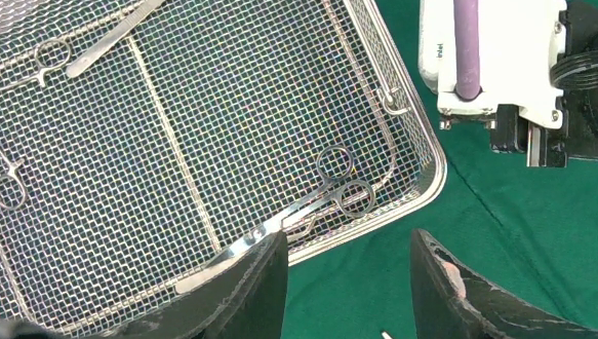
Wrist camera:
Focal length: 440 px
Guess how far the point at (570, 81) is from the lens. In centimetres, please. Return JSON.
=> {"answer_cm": 19.2}
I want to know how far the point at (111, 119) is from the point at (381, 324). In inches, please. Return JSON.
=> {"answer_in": 10.2}
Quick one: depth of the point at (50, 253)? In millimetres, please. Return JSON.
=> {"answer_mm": 359}
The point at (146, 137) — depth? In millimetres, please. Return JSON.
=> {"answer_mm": 357}
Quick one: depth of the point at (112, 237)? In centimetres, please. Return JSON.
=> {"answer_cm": 35.7}
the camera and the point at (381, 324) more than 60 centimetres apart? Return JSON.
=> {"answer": false}
